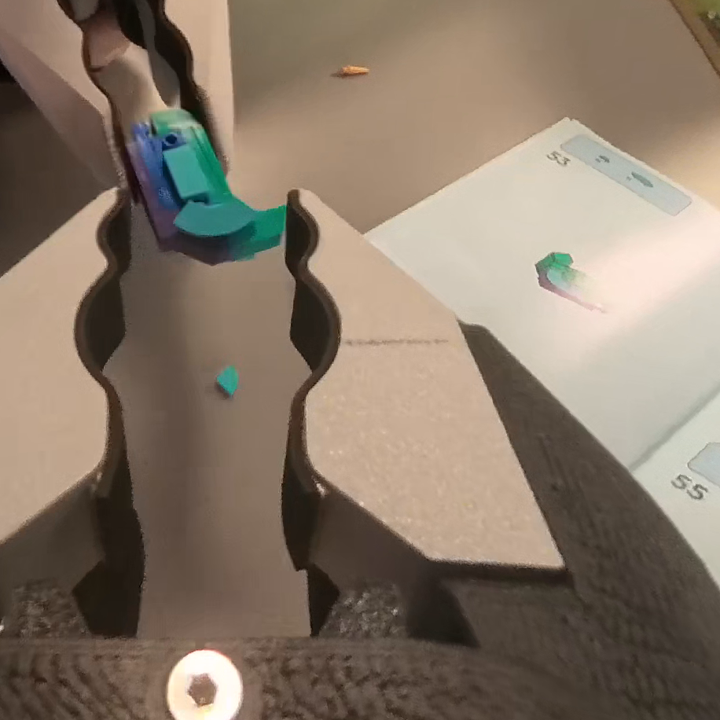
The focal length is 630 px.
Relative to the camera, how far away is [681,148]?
0.34 m

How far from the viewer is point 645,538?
0.256 feet

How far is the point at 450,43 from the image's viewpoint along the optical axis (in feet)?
1.08

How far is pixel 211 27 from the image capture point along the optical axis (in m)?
0.17

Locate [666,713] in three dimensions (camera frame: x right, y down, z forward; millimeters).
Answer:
(23, 27, 65)

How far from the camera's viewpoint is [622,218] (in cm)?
29.6

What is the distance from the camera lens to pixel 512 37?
344mm

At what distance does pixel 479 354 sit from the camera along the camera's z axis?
0.316 feet

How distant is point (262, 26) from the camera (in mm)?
300

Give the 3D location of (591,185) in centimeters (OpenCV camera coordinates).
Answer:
(9.7, -8.3, 30.4)

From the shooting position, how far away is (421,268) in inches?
10.40

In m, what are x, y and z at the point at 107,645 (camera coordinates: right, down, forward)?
(-0.022, 0.023, 0.055)
